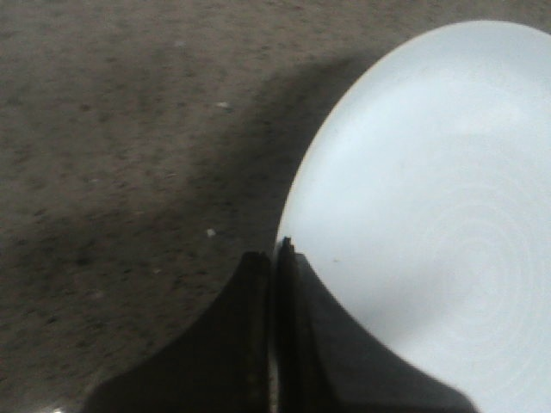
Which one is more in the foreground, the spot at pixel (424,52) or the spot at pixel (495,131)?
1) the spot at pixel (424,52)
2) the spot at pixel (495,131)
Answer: 1) the spot at pixel (424,52)
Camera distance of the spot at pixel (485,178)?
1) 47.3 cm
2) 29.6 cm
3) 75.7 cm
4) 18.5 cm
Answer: 4) 18.5 cm
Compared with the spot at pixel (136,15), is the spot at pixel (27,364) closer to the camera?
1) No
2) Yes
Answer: 2) Yes
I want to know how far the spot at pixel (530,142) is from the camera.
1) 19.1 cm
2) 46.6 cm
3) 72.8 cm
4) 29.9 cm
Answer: 1) 19.1 cm
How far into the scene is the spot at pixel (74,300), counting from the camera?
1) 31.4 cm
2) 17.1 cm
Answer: 2) 17.1 cm
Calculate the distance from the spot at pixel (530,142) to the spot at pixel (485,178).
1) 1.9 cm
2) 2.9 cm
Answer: 2) 2.9 cm
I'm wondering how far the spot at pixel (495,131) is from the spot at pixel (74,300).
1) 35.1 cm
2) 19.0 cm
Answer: 2) 19.0 cm
